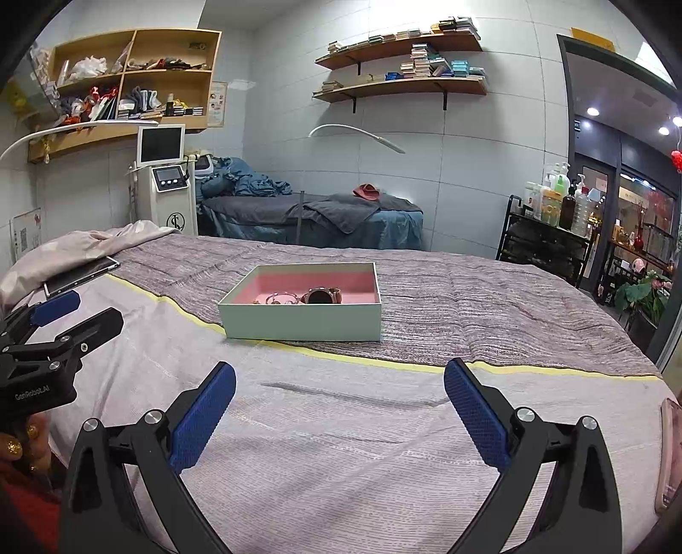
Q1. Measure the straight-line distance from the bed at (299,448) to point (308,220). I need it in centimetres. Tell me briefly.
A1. Roughly 100.3 centimeters.

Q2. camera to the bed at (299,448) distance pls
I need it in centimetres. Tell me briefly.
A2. 16.2 centimeters, roughly.

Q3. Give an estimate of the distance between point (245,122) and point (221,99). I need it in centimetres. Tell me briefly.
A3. Close to 43.9 centimeters.

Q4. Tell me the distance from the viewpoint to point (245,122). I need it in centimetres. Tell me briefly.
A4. Estimated at 245.5 centimeters.

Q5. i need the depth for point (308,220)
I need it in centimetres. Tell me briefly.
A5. The depth is 107.5 centimeters.

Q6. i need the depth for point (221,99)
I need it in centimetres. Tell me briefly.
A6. That's 214.0 centimeters.

